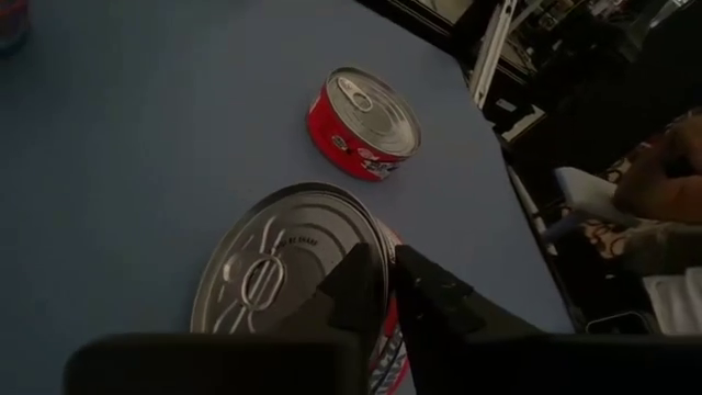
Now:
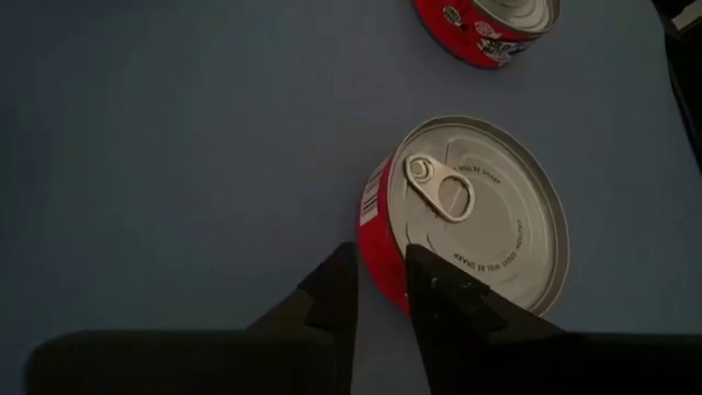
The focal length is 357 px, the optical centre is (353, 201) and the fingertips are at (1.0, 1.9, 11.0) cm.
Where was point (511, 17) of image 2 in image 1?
[383, 142]
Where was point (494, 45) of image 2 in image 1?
[374, 164]
